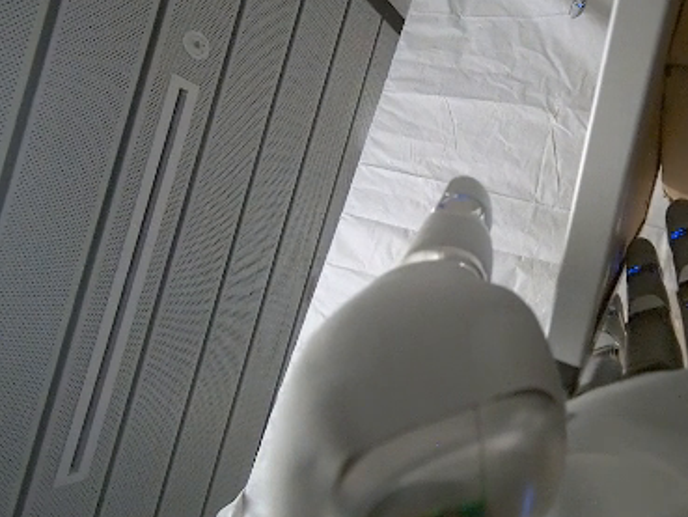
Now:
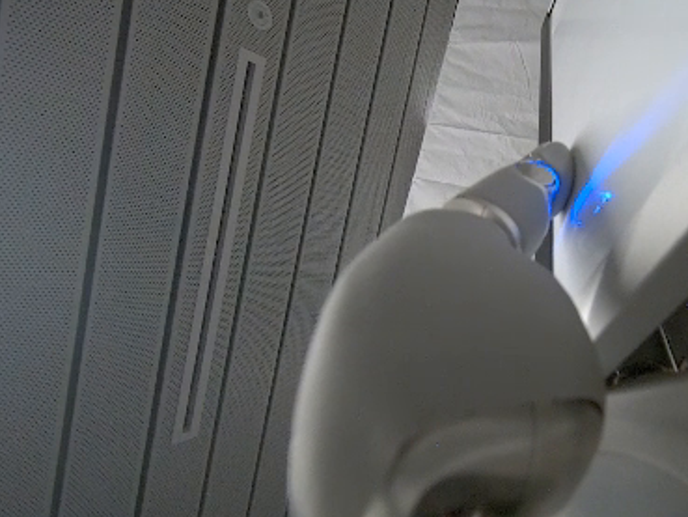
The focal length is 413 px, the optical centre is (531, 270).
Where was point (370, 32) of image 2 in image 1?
[312, 69]
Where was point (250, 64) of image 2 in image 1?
[182, 91]
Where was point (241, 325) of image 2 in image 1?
[150, 357]
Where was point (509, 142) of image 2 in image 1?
[435, 186]
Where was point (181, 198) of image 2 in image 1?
[91, 223]
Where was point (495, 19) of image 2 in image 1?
[427, 74]
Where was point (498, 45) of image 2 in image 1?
[429, 98]
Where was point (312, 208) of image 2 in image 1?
[240, 237]
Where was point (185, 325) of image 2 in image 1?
[83, 357]
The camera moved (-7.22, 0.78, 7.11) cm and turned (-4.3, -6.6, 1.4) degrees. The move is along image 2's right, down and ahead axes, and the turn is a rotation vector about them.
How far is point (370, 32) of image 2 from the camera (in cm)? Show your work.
Same point in image 1: (312, 69)
Lens distortion: small, but non-square pixels can throw off triangulation
Estimated depth ≈ 164.3 cm
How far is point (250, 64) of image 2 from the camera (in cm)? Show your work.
Same point in image 1: (182, 91)
Lens distortion: small, but non-square pixels can throw off triangulation
Estimated depth ≈ 129.1 cm
